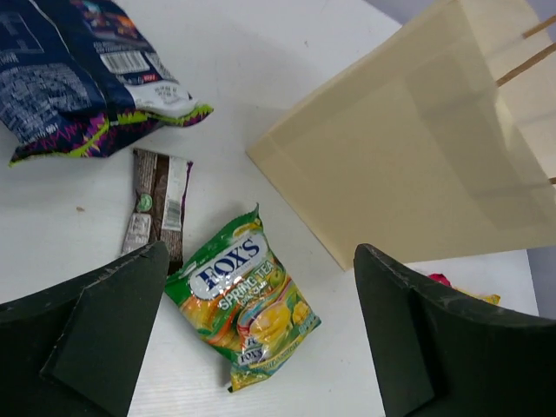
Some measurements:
Where is the paper bag located at column 413, row 158 left-right relative to the gripper fingers, and how far?
0.123m to the right
Which way is the packet located at column 234, row 291 from the fingertips, left or right, and how far?
0.031m to the left
Estimate how much forward motion is left before the fingertips draw even with the paper bag located at column 413, row 158.
around 0.134m
